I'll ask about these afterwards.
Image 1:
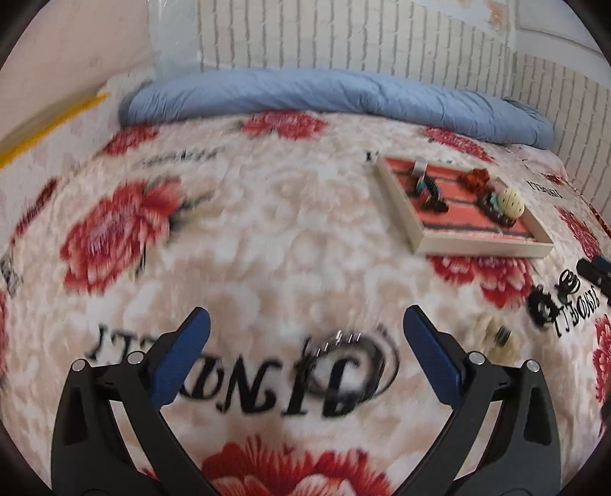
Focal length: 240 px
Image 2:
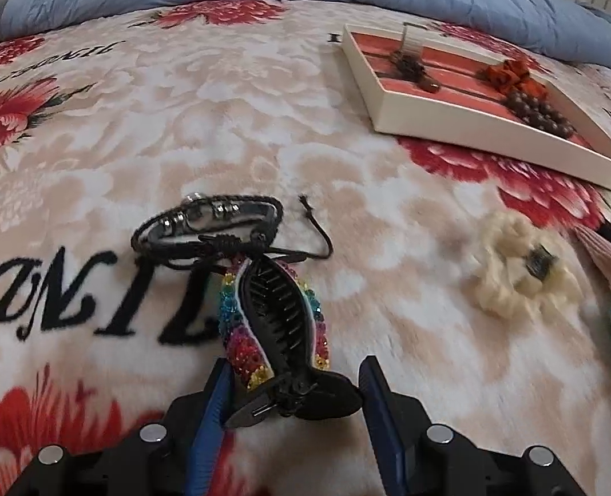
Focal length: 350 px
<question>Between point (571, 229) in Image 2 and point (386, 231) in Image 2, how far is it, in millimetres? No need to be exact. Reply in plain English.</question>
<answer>My estimate is 164 mm.</answer>
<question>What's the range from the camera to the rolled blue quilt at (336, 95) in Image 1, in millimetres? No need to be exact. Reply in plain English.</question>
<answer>I'd say 675 mm.</answer>
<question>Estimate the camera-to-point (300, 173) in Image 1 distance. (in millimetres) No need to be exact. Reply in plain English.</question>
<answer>Approximately 392 mm.</answer>
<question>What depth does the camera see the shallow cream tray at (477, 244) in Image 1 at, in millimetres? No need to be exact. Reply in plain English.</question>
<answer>Maybe 250 mm.</answer>
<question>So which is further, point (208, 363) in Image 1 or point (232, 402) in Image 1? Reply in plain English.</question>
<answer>Point (208, 363) in Image 1 is further.</answer>
